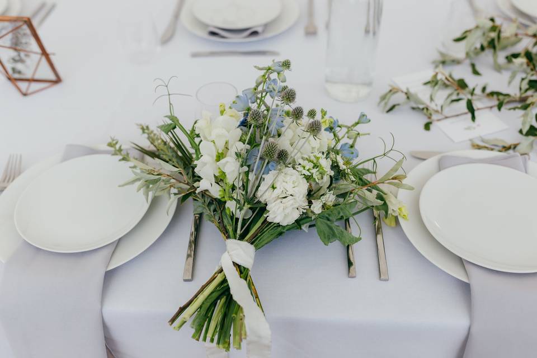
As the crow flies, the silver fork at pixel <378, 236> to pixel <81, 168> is 1.6 feet.
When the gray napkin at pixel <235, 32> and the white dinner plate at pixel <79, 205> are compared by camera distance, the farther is the gray napkin.
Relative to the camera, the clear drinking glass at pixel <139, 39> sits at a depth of 4.1 feet.
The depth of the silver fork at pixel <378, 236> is 3.0 feet.
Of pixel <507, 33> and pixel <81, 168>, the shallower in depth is pixel <81, 168>.
